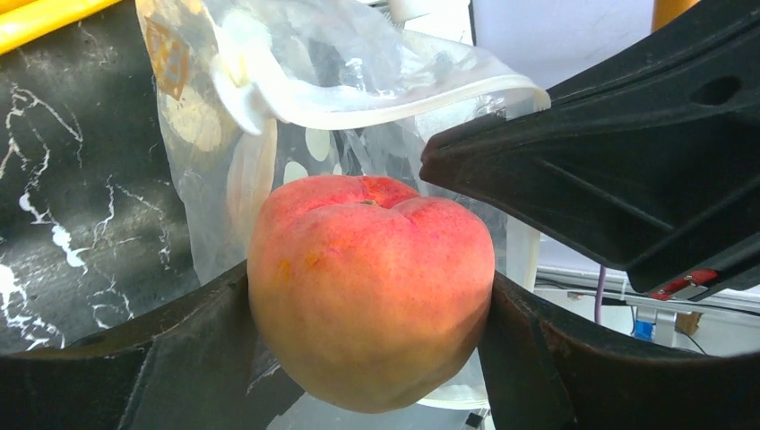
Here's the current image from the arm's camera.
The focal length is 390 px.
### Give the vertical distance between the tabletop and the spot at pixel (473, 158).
242 millimeters

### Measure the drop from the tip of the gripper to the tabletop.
203 millimeters

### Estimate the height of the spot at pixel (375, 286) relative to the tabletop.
239 millimeters

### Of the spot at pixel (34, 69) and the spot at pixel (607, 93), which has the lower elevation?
the spot at pixel (34, 69)

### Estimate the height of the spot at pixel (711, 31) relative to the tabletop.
299 millimeters

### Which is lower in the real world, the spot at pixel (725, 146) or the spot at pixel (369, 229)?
the spot at pixel (369, 229)

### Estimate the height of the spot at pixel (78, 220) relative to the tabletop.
0 millimeters

